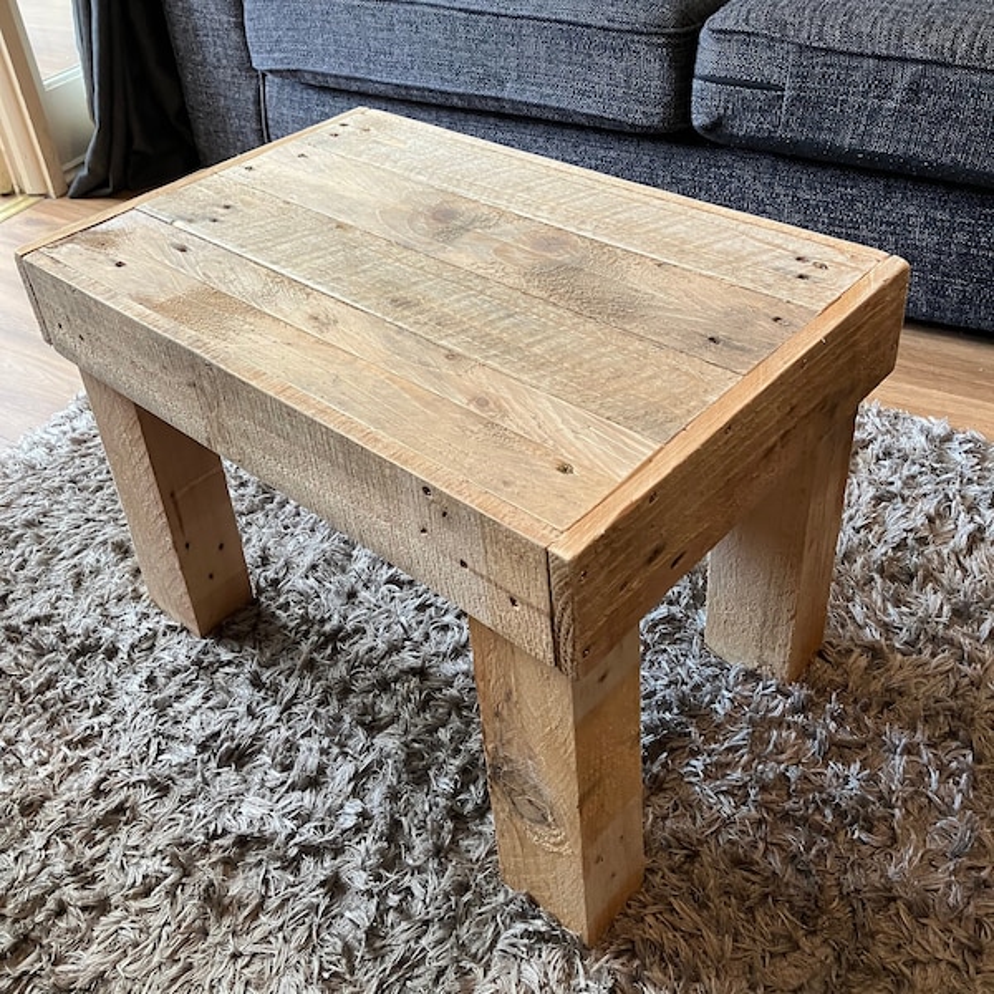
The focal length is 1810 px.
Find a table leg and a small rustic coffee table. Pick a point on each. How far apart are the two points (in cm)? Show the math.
Table leg: at (564, 776), depth ≈ 133.6 cm
Small rustic coffee table: at (491, 421), depth ≈ 130.6 cm
Offset in the image plane ≈ 26.7 cm
Depth offset = 133.6 - 130.6 = 3.0 cm
Straight-line distance = sqrt(offset in the image plane^2 + depth offset^2) = sqrt(26.7^2 + 3.0^2) = 26.9 cm
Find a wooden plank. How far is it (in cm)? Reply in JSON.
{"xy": [456, 312], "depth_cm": 142.0}
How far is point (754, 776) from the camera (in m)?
1.54
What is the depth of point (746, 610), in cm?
160.7
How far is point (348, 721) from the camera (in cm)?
162.7
